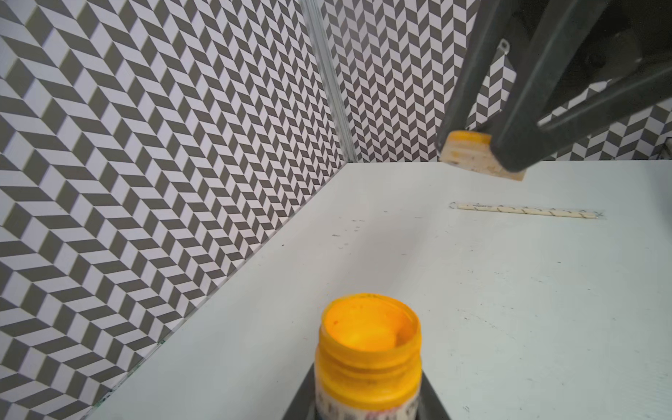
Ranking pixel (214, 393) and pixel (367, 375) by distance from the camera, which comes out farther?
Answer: pixel (214, 393)
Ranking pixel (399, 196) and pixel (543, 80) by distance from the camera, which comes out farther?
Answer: pixel (399, 196)
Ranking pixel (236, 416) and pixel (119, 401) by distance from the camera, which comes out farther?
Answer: pixel (119, 401)
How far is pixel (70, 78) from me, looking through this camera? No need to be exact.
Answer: 34 cm
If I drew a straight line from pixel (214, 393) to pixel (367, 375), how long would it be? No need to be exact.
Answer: 35 cm
